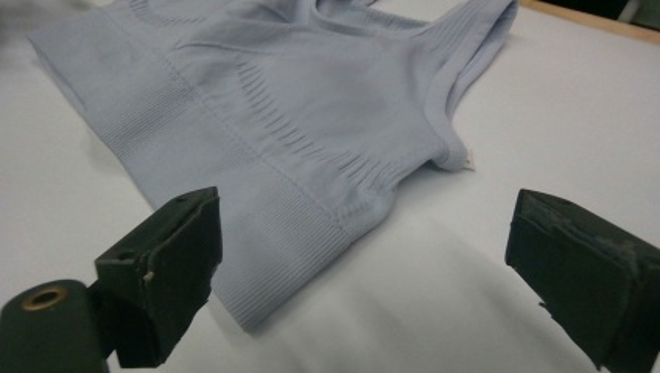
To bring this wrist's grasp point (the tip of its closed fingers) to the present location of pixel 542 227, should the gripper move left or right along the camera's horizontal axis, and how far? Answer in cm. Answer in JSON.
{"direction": "right", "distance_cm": 4.2}

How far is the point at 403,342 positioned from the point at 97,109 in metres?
0.215

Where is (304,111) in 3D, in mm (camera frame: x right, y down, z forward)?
(-15, -44, 198)

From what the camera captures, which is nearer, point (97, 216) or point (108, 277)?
point (108, 277)

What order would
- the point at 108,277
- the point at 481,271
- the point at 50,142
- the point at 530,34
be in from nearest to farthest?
1. the point at 108,277
2. the point at 481,271
3. the point at 50,142
4. the point at 530,34

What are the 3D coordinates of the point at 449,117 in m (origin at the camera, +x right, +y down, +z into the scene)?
(0.077, -0.045, 0.218)

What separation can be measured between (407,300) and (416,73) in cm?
16.5

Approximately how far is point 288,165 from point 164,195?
64 millimetres

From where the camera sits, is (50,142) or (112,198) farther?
(50,142)

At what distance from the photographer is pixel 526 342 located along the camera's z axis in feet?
0.413

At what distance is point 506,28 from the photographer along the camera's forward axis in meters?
0.282

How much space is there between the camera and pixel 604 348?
0.215 feet

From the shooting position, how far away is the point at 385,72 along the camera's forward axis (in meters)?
0.233

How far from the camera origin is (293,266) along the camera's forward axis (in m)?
0.139

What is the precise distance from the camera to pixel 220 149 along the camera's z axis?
0.179 m

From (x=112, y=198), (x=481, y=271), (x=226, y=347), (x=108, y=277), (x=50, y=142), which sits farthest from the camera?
(x=50, y=142)

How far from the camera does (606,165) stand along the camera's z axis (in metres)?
0.194

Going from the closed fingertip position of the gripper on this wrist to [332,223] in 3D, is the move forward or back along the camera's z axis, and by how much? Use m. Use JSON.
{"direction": "forward", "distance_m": 0.040}

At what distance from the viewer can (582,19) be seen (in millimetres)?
383

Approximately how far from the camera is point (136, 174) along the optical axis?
0.179 meters

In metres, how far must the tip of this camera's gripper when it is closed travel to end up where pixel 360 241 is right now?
0.047

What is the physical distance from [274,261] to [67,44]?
0.854 feet

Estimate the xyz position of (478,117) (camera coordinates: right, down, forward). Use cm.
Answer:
(9.9, -4.6, 22.4)

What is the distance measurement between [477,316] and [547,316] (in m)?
0.028

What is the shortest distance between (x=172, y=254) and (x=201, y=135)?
12.7 cm

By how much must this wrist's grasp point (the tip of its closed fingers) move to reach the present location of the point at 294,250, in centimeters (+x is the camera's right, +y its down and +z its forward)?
(-2.3, 2.1, 3.1)

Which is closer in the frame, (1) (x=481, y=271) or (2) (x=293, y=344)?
(2) (x=293, y=344)
